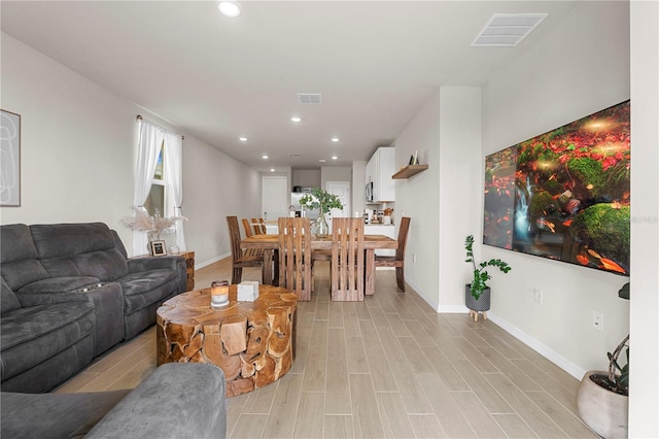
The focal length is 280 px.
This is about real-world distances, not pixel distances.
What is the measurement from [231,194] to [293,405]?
6.37 meters

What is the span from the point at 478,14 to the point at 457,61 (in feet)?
2.11

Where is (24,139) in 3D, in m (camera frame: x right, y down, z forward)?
(-2.69, -0.70, 2.51)

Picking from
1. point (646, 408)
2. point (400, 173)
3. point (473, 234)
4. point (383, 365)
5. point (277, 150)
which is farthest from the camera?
point (277, 150)

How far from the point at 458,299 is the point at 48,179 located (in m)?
4.41

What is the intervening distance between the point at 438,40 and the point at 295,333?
264 centimetres

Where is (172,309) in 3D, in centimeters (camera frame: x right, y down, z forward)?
(-110, 63, 200)

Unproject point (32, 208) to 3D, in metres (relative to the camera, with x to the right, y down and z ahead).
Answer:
(-2.69, -0.10, 2.58)

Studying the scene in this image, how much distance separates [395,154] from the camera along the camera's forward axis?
5.41 metres

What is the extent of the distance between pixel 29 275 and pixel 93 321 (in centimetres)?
66

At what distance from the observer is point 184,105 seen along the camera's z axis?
3834 millimetres

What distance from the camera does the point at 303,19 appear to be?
6.91 ft

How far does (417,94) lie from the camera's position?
3.45 m

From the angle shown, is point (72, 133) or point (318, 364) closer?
point (318, 364)

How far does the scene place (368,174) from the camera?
6.92 meters

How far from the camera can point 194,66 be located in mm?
2787

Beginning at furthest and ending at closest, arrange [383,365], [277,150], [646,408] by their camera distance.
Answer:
[277,150] > [383,365] > [646,408]

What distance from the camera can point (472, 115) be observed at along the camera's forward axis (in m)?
3.24

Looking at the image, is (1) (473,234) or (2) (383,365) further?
(1) (473,234)

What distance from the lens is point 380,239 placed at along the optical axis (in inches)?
159

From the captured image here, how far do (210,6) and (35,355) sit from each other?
7.94 ft

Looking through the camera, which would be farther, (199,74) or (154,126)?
(154,126)

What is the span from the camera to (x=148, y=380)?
2.89ft
